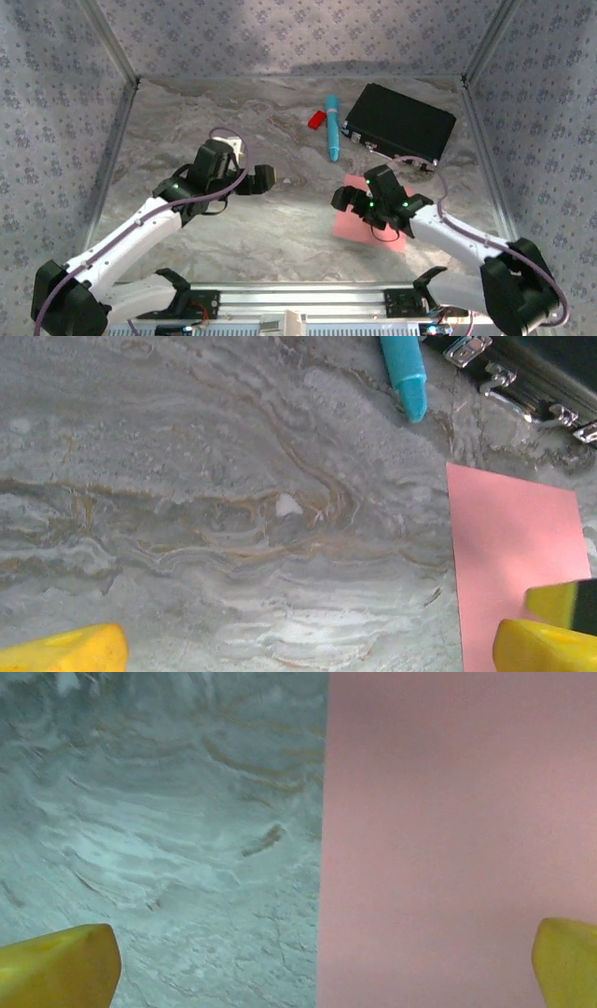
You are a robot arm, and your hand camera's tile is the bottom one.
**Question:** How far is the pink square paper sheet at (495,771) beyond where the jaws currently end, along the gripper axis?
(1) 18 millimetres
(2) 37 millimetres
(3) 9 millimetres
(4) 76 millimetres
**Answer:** 2

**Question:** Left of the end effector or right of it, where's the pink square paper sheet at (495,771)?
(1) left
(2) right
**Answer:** 2

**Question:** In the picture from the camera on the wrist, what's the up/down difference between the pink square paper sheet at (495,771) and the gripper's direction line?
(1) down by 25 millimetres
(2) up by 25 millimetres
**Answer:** 2

